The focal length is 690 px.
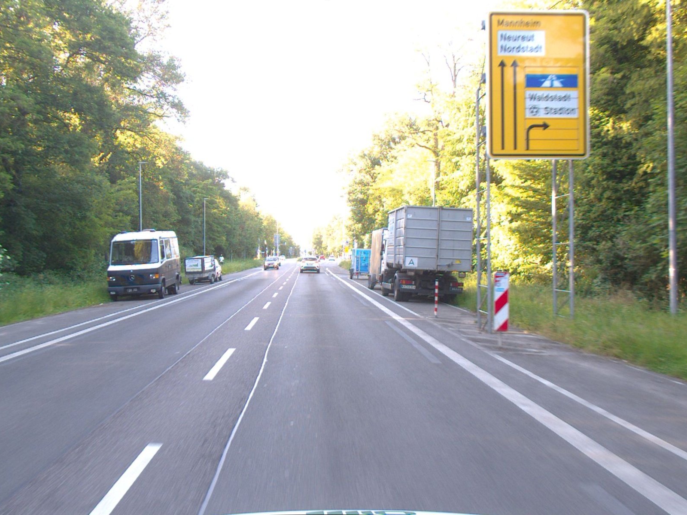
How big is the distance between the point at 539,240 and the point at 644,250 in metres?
11.2

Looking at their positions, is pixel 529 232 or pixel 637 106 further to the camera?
pixel 529 232

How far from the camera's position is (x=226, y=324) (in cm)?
1564

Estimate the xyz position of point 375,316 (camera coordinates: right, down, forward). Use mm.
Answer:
(827, 1448, 17853)

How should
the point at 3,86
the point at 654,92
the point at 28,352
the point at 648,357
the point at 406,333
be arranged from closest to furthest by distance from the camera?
the point at 648,357 → the point at 28,352 → the point at 406,333 → the point at 654,92 → the point at 3,86

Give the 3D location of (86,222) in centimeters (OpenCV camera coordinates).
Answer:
(-1534, -202, 4097)

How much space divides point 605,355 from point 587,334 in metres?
1.44

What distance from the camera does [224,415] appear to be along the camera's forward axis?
6676 mm

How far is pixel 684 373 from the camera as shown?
32.4 ft

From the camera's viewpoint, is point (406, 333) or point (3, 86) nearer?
point (406, 333)

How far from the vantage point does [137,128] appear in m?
55.5

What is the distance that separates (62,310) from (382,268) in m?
15.2

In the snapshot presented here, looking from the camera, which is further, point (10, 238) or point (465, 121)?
point (465, 121)

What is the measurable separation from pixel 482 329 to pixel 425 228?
8534 millimetres

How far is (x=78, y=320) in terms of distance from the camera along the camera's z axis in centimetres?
1816

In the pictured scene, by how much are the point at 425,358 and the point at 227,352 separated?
3.16 meters

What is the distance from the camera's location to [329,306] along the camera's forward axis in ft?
68.6

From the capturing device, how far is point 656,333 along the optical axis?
11.2 metres

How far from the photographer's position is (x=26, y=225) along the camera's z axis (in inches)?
1240

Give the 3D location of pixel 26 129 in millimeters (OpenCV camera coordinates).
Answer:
(-14345, -5503, 30962)

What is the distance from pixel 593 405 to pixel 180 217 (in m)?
70.3

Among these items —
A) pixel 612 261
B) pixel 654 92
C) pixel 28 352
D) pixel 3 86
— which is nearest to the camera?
pixel 28 352

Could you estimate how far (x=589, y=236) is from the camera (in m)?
24.3
